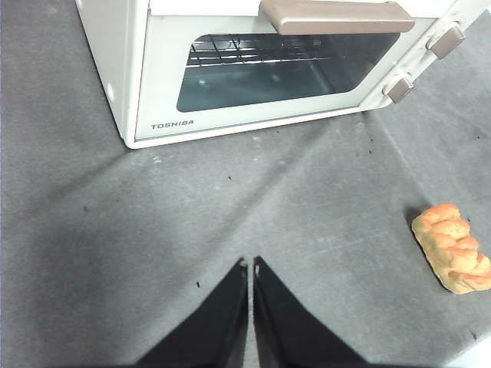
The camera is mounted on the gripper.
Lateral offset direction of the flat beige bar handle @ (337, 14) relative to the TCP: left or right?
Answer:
Right.
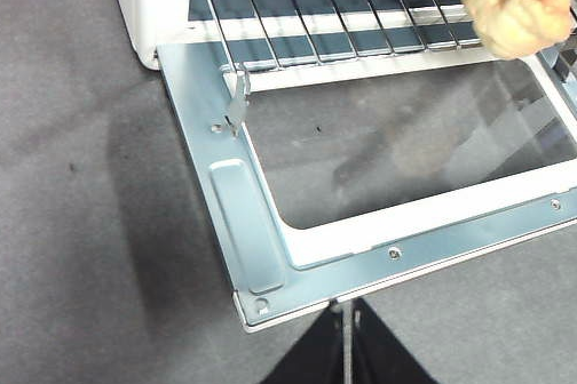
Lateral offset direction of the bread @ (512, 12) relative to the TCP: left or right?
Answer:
Right.
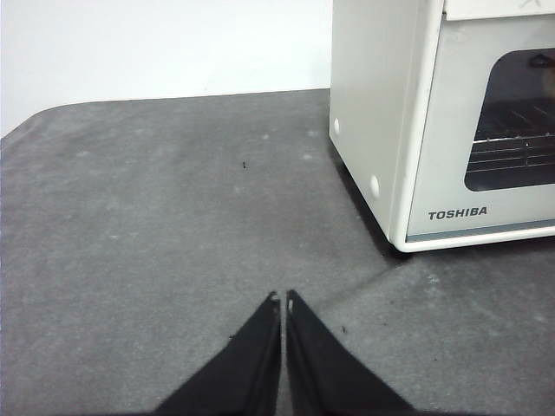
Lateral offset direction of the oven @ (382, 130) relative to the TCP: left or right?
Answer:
Right.
